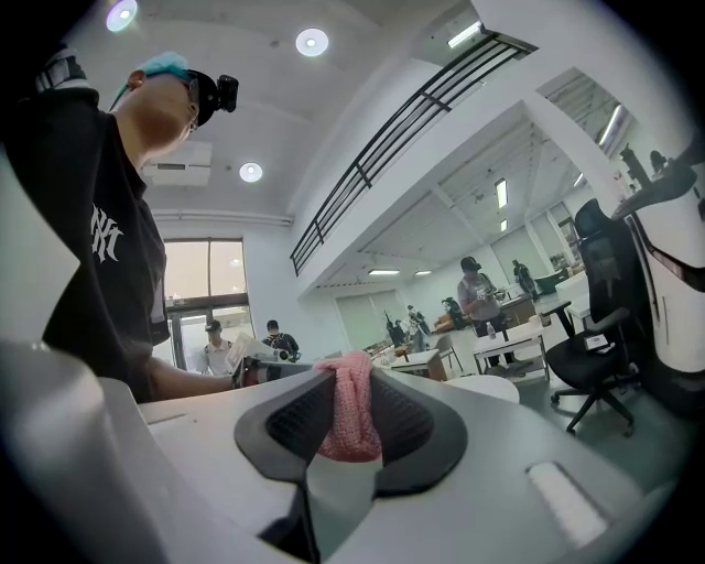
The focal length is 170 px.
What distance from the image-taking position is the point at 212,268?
366.2 centimetres

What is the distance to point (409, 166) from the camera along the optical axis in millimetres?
1771

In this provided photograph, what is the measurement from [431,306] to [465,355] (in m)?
3.88

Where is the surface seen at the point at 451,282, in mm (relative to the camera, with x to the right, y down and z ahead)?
(4183, -173, 6372)

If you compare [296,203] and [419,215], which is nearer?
[419,215]

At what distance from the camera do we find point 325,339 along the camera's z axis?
4.62 meters

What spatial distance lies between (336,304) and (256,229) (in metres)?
3.48

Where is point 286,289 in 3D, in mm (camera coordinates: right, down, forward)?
(-1827, 72, 4528)

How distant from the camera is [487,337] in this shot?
156.6 cm

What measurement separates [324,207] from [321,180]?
3.101ft

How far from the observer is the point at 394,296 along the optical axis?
23.872 feet

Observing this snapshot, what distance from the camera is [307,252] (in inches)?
165.79

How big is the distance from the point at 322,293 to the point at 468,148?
15.773 feet

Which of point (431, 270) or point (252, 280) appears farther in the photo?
point (431, 270)

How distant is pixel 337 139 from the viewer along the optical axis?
3060 millimetres

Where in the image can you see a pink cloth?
(349,411)

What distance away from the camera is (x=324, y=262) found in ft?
10.89

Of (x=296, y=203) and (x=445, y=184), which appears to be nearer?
(x=445, y=184)
